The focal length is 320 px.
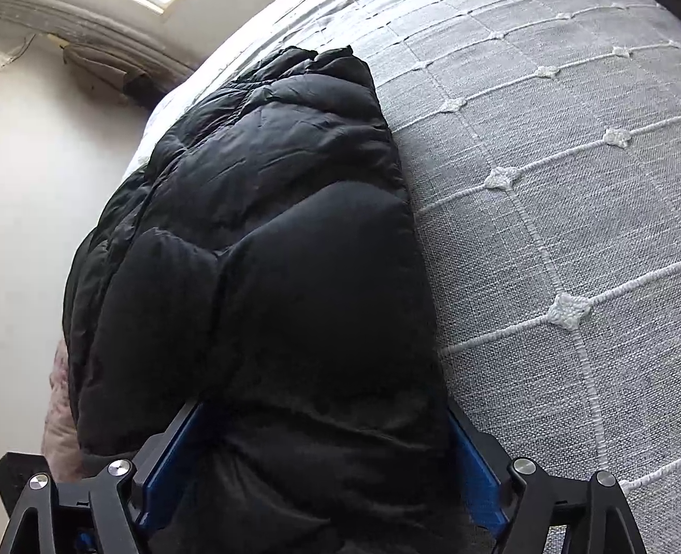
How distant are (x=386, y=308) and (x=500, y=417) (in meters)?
0.06

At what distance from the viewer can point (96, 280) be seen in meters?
0.14

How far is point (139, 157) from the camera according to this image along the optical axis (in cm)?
93.9

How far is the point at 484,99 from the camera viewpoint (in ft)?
0.54

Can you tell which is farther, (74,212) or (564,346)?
(74,212)

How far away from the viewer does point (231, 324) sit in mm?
100

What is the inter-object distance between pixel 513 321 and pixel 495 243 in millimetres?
36

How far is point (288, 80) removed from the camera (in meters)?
0.15

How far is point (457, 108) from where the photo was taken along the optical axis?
6.87 inches

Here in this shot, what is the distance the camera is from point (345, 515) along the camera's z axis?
0.246 feet

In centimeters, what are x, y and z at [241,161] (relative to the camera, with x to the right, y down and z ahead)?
(-4.0, -4.8, 12.1)

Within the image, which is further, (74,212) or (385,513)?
(74,212)

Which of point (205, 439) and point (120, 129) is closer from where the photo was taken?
point (205, 439)

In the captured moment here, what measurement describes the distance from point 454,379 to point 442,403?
1.18 inches

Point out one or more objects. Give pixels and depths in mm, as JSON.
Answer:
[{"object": "dark garment", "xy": [329, 280], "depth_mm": 97}, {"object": "jacket", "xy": [268, 273], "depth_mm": 99}]

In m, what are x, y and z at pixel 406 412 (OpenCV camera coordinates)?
(0.020, 0.039, 0.087)

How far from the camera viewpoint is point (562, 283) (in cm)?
10.7

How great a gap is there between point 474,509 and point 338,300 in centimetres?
7.6
